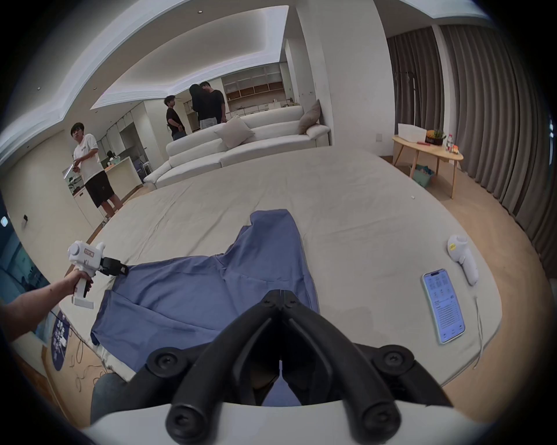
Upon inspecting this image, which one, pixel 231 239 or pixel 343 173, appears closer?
pixel 231 239

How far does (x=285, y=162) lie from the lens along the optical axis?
0.825 metres

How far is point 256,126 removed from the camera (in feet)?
6.954

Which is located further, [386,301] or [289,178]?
[289,178]

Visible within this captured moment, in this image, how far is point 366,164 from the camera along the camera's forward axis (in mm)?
648

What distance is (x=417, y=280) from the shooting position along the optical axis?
240mm

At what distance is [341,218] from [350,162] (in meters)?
0.413

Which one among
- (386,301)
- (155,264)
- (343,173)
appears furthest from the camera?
(343,173)

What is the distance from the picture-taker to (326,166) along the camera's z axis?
0.696 metres

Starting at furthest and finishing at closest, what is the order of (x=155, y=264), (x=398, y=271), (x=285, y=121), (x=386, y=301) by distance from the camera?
(x=285, y=121)
(x=155, y=264)
(x=398, y=271)
(x=386, y=301)

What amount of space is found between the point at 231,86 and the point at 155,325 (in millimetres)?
6183

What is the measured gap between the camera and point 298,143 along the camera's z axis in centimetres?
173.2

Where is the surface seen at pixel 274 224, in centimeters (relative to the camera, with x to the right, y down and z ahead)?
(-1.1, 0.5, 43.4)

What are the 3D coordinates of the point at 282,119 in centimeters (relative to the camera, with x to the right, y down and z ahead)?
(5.5, -148.1, 207.6)

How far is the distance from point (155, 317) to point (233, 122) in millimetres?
2415

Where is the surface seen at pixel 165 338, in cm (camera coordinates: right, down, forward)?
(-23.4, 24.0, 23.3)

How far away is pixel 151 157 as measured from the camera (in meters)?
3.926

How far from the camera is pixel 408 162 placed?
5.568 ft

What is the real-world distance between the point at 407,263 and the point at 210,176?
1.033m

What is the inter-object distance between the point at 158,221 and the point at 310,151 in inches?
35.31

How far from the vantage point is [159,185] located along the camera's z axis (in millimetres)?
2014

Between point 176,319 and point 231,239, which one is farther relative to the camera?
point 231,239

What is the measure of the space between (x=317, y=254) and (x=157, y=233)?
0.596 meters
